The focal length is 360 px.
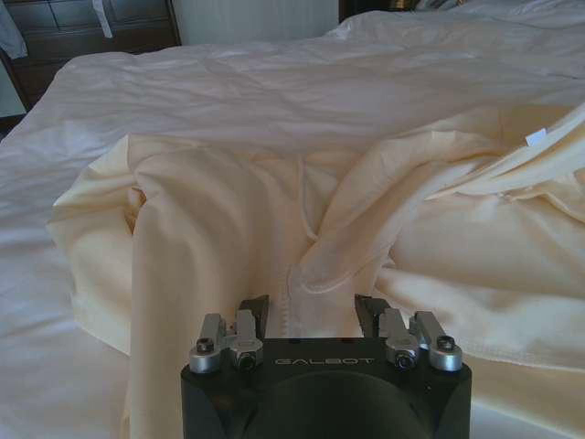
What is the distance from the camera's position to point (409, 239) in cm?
30.0

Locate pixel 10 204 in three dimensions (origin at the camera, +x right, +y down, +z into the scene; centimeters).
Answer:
(-31.4, -2.3, 39.6)

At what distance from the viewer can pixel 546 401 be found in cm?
19.4

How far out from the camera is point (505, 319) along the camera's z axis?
22.6cm

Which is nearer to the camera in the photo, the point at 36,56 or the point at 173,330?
the point at 173,330

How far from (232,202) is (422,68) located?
0.711 meters

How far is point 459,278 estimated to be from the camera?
26.6 cm

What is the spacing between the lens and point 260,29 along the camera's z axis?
10.795 ft

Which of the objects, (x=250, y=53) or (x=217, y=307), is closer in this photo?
(x=217, y=307)

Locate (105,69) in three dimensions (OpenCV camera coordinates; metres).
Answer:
(-0.578, -0.475, 1.095)

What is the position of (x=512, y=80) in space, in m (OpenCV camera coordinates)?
(0.418, -0.277, 0.684)

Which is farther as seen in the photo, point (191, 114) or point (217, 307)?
point (191, 114)

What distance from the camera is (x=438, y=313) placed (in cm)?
23.4

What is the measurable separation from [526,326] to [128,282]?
250 mm

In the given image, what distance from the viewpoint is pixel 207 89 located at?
30.54 inches

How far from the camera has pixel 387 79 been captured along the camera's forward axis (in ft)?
2.469

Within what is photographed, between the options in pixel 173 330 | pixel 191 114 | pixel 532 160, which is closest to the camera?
pixel 173 330

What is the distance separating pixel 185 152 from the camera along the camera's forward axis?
302 millimetres

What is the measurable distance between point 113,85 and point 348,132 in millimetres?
679

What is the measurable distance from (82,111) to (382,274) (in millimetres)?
673

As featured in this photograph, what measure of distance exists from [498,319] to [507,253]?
0.278ft

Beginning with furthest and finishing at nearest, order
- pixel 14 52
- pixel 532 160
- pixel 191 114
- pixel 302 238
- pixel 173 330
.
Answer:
pixel 14 52
pixel 191 114
pixel 532 160
pixel 302 238
pixel 173 330

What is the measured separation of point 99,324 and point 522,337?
0.862ft
